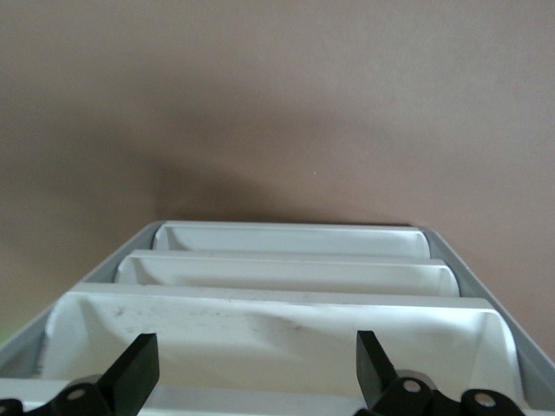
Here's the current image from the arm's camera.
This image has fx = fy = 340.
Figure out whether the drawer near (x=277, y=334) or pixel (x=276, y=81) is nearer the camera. The drawer near (x=277, y=334)
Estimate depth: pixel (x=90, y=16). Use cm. Approx. 28.4 cm
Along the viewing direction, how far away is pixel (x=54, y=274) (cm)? Approx. 38.0 cm
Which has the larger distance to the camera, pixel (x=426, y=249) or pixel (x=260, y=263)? Pixel (x=426, y=249)
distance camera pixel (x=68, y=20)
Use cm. Approx. 28.6 cm
